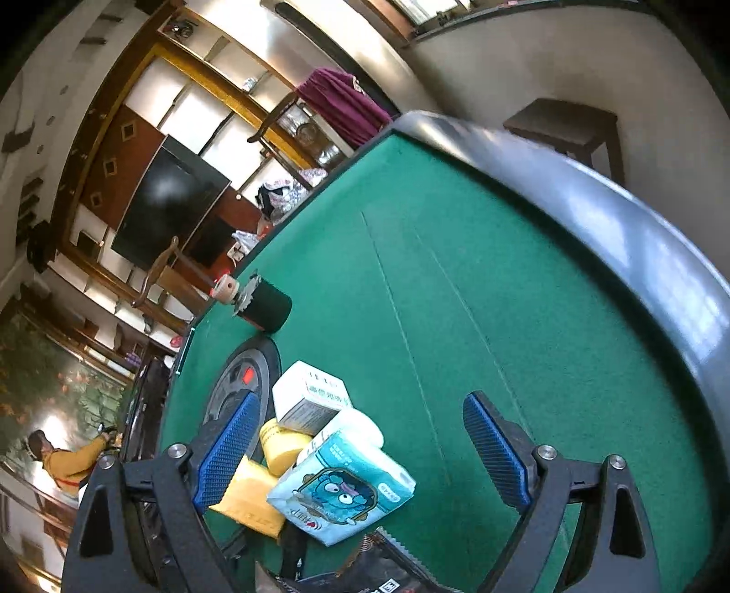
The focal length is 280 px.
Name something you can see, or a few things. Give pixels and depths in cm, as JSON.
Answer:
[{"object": "tissue pack", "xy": [342, 488], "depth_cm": 12.9}]

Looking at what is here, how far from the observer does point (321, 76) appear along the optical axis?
29.79 inches

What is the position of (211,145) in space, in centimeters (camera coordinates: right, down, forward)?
(-114.4, -129.9, 163.7)

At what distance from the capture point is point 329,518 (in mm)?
132

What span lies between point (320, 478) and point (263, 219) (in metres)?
2.185

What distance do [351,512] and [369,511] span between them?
1.1 cm

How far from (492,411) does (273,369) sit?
260 millimetres

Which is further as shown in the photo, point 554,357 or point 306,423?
point 306,423

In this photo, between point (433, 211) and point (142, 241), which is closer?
point (433, 211)

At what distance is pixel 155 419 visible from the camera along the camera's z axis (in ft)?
4.695

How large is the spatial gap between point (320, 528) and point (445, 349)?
141mm

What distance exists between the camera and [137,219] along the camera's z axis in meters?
1.717

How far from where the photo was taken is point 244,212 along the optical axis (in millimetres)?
2059

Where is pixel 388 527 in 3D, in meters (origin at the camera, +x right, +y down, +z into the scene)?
(0.017, 0.128, 0.132)

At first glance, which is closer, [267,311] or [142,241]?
[267,311]

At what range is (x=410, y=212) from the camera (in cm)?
28.3

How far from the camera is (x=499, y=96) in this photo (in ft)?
2.957

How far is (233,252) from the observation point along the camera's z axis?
2.247 m
